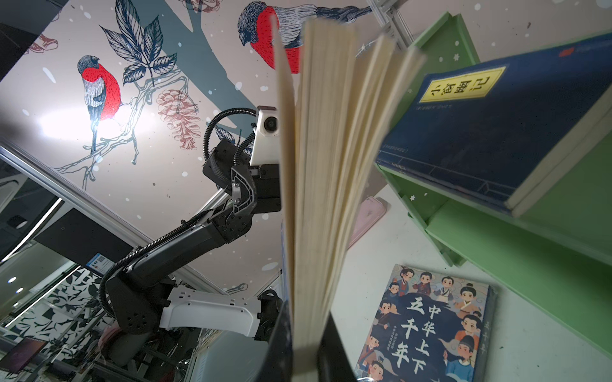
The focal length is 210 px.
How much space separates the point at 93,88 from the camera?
0.589 metres

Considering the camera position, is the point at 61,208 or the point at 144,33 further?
the point at 61,208

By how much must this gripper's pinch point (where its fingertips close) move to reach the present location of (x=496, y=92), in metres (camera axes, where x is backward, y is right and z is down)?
(-0.098, 0.173, -0.131)

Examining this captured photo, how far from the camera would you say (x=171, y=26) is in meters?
0.583

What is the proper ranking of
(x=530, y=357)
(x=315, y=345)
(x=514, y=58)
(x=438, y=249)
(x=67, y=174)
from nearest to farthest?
(x=315, y=345), (x=514, y=58), (x=530, y=357), (x=438, y=249), (x=67, y=174)

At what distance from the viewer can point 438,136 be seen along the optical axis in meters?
0.224

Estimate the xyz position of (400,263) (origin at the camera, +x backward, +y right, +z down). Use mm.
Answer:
(-507, 225, 167)

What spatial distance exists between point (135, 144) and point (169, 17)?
1.138ft

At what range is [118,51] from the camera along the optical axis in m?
0.577

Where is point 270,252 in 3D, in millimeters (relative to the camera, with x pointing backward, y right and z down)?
(-825, -132, 233)

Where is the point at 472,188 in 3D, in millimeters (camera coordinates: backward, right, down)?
(-162, 127, 1)

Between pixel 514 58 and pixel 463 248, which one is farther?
pixel 463 248

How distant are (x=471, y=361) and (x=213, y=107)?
0.772 m

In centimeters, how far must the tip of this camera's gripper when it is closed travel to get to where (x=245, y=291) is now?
86.2

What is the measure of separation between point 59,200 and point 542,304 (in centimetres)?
116.7

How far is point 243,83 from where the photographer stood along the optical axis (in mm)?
652

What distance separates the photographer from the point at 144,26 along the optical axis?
57.3 centimetres

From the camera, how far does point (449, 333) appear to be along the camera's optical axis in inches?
13.18

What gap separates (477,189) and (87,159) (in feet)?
2.972

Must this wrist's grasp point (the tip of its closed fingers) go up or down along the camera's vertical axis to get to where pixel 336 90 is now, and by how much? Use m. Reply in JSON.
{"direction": "up", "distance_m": 0.073}

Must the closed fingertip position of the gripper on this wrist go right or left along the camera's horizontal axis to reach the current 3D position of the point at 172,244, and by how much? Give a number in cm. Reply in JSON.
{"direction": "left", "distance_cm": 23.9}

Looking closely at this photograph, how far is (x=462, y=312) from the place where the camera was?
13.48 inches

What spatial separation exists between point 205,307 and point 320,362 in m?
0.472

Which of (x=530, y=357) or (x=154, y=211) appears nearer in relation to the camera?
(x=530, y=357)

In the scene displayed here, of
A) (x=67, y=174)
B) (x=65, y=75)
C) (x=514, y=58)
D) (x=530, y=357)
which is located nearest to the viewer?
(x=514, y=58)

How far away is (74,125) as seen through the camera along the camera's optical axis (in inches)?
23.79

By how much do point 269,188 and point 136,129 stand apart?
56.6cm
